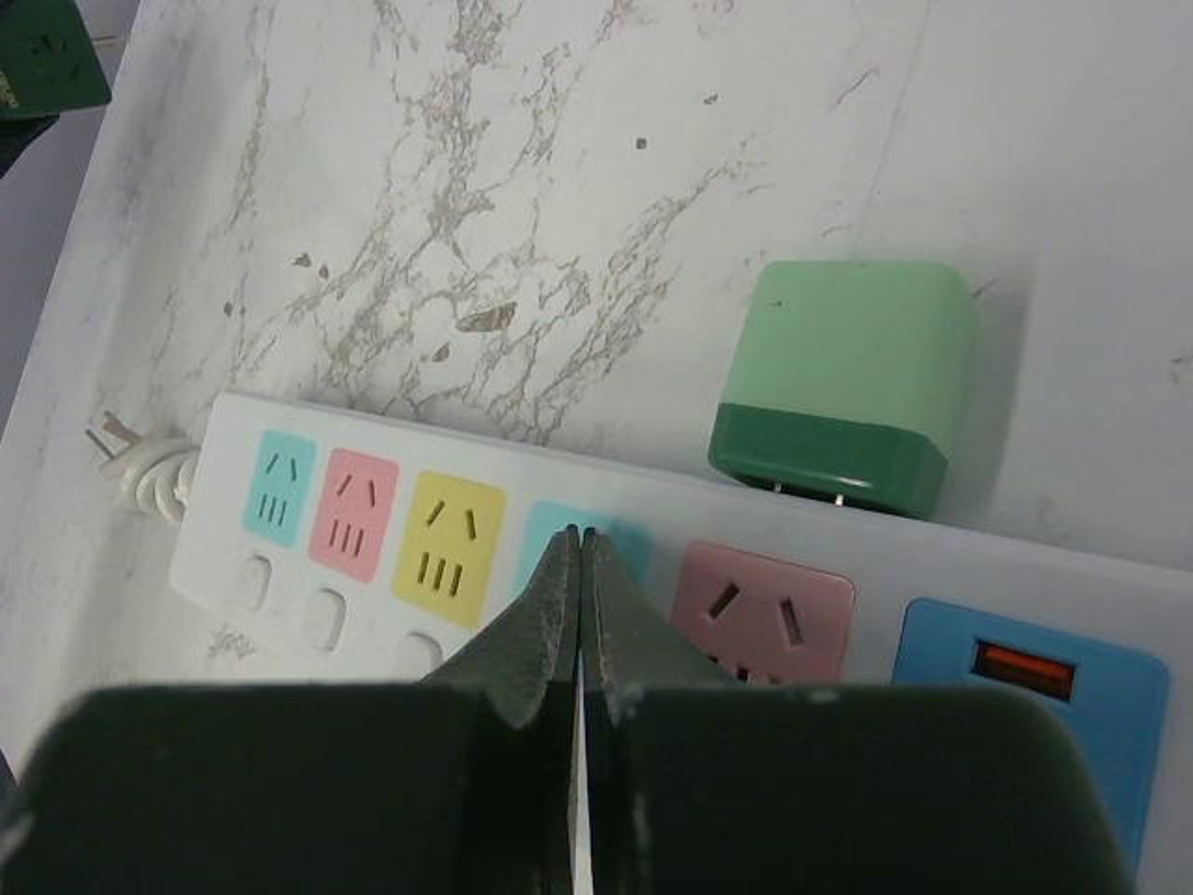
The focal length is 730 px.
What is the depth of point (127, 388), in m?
0.40
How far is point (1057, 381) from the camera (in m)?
0.14
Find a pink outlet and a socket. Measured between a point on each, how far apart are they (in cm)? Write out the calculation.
Pink outlet: pixel (765, 616), depth ≈ 13.0 cm
Socket: pixel (453, 523), depth ≈ 18.2 cm
Difference across the image ≈ 6.6 cm
Depth difference = 18.2 − 13.0 = 5.2 cm
Straight-line distance = √(difference across the image² + depth difference²) = √(6.6² + 5.2²) = 8.4 cm
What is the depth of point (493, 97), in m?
0.26
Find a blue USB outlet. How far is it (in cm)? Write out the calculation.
Position in the image: (284, 467)
Edges: (266, 538), (292, 434)
Span in the image = √((292 − 266)² + (538 − 434)²) = 107 px
Real span ≈ 3.4 cm
Depth = focal length × real span / span in the image = 730 × 3.4 / 107 = 23.2 cm
